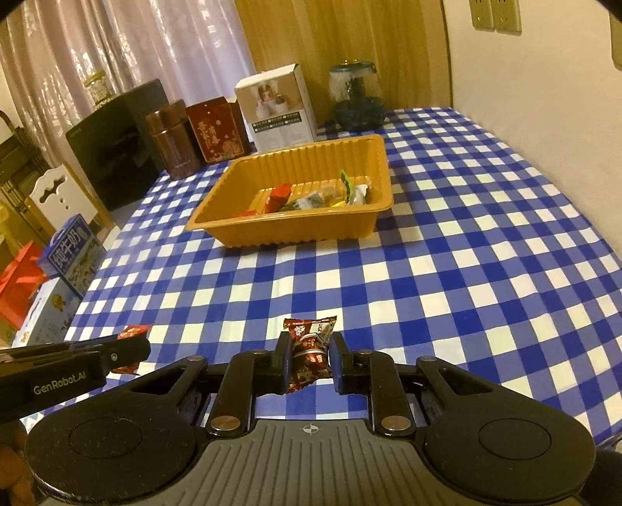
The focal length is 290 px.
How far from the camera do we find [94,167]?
2.600 feet

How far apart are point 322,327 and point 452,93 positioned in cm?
81.4

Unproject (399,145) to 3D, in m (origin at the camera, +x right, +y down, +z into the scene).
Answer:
(0.181, -0.252, 0.534)

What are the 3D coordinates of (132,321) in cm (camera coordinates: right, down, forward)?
(-25.3, 7.4, 35.5)

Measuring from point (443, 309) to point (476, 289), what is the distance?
4.8cm

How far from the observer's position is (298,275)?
35.0 centimetres

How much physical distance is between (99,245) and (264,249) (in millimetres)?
864

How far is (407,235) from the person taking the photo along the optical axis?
35.5 centimetres

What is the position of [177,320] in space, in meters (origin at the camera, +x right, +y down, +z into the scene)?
(-0.171, 0.065, 0.342)

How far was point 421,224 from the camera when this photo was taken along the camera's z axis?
0.365 m

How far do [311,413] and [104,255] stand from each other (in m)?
1.036

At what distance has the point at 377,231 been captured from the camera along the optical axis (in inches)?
14.65

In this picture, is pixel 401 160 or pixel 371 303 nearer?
pixel 371 303

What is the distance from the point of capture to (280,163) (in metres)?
0.492

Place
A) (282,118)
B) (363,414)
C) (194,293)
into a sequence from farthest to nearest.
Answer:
1. (282,118)
2. (194,293)
3. (363,414)

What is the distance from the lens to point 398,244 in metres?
0.349

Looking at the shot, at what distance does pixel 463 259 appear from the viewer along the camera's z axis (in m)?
0.307

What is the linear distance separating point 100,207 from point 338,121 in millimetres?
1422

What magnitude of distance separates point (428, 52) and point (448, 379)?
2.647 ft

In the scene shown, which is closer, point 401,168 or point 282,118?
point 401,168

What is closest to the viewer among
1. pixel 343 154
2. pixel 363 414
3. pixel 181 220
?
pixel 363 414

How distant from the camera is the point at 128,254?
48.2cm

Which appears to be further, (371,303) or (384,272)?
(384,272)
